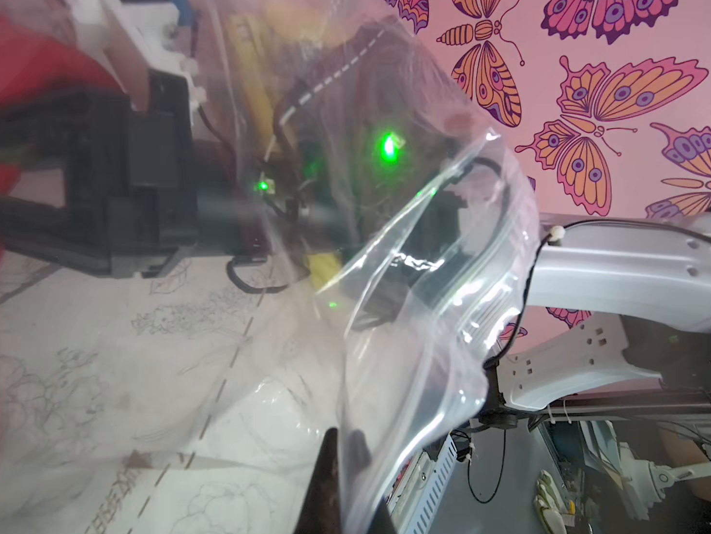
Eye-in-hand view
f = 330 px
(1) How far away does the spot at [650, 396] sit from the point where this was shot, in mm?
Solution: Around 662 mm.
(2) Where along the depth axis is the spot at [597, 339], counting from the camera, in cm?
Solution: Close to 33.3 cm.
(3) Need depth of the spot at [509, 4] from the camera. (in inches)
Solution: Looks like 23.3 in.
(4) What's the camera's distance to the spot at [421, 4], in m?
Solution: Its depth is about 0.669 m.
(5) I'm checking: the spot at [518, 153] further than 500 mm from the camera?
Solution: Yes
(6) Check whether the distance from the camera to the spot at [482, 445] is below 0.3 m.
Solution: No
